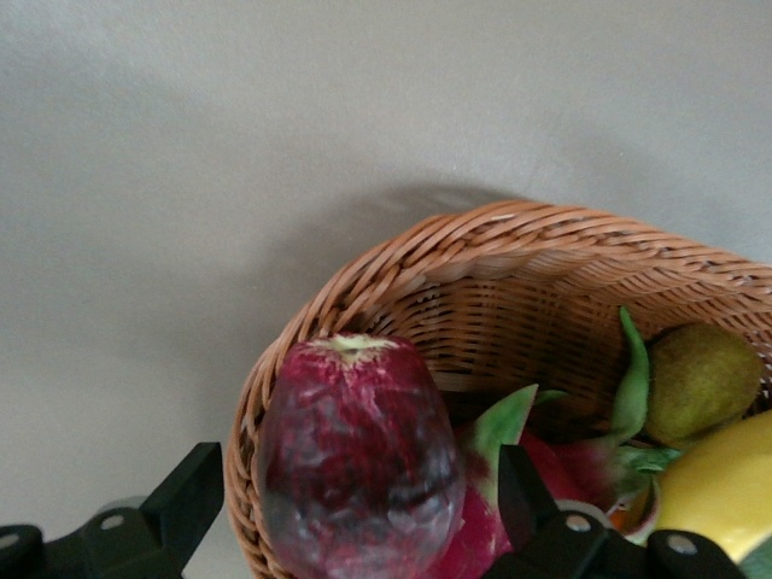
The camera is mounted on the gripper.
the brownish-green fruit seen at column 701, row 379 lateral offset: Right: 16.8 centimeters
the apple seen at column 356, row 472 distance (gripper tips): 3.0 centimeters
